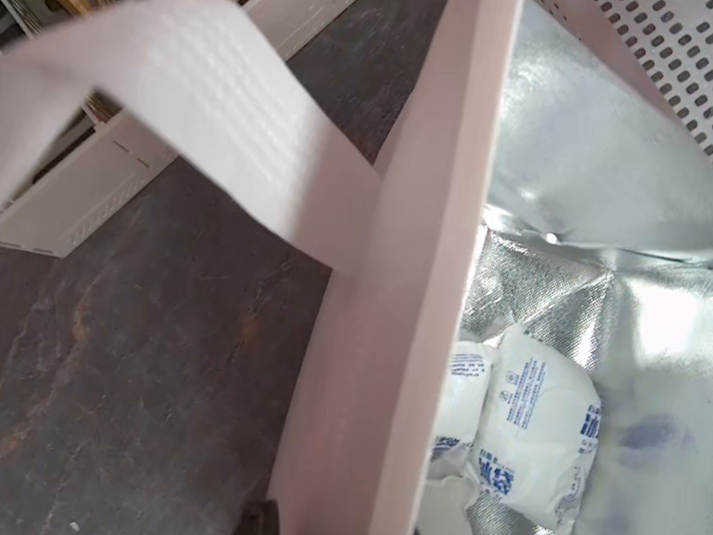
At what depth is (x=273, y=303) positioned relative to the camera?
36.3cm

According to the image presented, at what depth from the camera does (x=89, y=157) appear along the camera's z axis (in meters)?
0.28

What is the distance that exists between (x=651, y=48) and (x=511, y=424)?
0.839 ft

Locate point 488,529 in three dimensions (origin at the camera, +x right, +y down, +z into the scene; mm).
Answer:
(75, 141, 341)

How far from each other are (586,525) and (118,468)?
289 millimetres

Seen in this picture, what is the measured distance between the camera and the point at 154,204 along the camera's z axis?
36.3cm

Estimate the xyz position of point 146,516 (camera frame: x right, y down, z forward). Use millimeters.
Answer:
(-132, 144, 352)

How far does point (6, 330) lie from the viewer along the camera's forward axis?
354 millimetres

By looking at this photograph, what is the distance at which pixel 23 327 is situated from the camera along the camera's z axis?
1.164 ft

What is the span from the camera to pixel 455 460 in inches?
13.36

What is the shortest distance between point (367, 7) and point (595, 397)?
0.28 meters

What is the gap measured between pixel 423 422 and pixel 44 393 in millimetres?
353

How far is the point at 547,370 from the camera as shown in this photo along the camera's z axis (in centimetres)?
33.5

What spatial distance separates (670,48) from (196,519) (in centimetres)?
42.8

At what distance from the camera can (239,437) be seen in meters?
0.36

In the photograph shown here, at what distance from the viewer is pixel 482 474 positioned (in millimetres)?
337

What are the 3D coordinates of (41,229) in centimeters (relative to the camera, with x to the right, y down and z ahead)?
(-18.2, -2.1, 30.7)

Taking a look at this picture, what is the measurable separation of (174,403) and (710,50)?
42.2 centimetres
